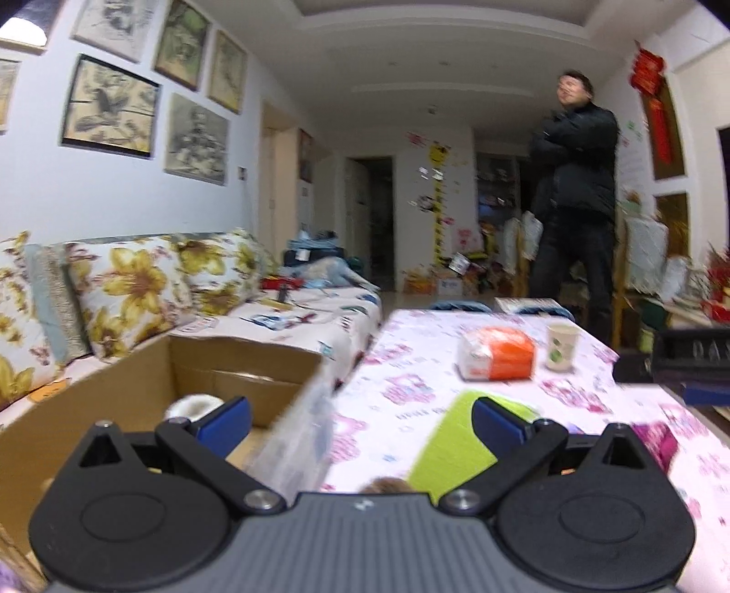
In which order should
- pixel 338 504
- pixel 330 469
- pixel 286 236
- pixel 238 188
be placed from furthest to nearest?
pixel 286 236 > pixel 238 188 > pixel 330 469 > pixel 338 504

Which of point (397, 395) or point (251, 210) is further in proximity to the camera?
point (251, 210)

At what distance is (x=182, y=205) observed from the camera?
50.70 inches

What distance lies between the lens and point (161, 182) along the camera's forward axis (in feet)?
3.708

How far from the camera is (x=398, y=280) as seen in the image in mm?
3828

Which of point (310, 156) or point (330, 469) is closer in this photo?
point (330, 469)

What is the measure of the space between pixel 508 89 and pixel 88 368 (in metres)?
3.233

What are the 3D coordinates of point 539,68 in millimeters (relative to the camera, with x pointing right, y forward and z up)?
(1289, 1739, 1860)

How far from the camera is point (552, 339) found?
1.508ft

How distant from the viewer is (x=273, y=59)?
5.810ft

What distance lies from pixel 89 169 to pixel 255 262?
81.4 centimetres

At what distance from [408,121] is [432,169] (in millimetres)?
608

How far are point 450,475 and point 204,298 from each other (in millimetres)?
1123

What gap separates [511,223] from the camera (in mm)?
2214

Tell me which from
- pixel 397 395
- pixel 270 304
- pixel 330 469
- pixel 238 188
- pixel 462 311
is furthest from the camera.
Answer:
pixel 238 188

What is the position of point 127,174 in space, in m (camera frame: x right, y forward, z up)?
(-0.860, 0.941, 0.538)

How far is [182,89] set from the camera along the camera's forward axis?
1103 mm

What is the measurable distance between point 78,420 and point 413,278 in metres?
3.678

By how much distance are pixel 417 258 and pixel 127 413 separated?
366.7cm

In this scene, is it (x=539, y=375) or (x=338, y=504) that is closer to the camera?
(x=338, y=504)

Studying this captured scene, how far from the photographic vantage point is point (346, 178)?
369.3 centimetres

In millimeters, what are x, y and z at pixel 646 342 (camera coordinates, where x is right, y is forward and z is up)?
(1405, 1267, -99)

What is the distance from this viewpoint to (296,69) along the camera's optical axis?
1954mm
